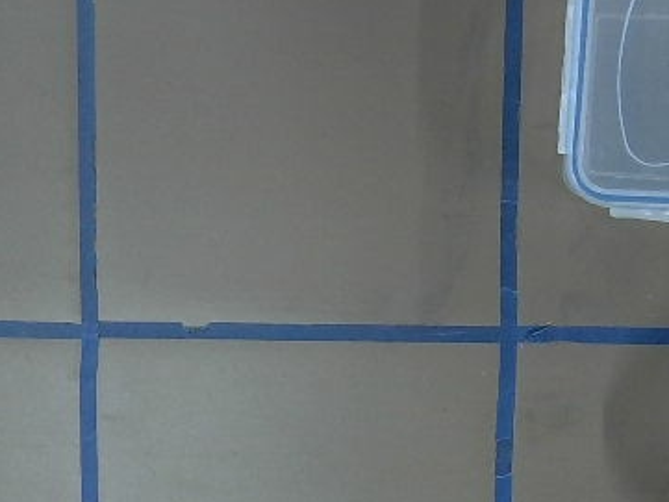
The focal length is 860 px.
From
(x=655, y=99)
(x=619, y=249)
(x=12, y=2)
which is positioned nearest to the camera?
(x=655, y=99)

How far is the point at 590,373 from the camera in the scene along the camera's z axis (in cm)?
48.8

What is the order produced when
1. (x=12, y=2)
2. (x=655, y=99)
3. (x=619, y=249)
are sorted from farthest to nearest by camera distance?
(x=12, y=2) > (x=619, y=249) > (x=655, y=99)

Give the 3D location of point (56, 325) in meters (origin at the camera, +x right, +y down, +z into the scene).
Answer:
(-0.162, 0.044, 0.520)

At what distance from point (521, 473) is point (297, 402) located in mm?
139

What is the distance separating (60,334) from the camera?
52.0cm

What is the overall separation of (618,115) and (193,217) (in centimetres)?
24.4

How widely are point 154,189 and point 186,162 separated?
2.4cm

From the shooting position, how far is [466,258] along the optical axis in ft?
1.624

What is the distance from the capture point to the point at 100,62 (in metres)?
0.516

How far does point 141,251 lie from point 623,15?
0.293 meters

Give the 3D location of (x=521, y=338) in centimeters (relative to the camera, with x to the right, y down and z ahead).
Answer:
(10.9, 5.0, 49.2)

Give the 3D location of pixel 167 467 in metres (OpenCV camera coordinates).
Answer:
(-0.099, 0.129, 0.515)

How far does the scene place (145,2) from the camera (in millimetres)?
513

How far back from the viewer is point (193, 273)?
51.2 cm

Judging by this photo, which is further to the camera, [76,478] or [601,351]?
[76,478]

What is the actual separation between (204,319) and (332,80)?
0.513ft

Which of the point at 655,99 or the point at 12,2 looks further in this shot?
the point at 12,2

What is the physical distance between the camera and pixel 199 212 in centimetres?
51.1

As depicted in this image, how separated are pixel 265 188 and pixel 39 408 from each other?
0.616 feet

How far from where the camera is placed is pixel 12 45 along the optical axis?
1.709 feet

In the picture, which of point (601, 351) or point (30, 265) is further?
point (30, 265)

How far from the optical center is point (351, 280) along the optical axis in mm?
502
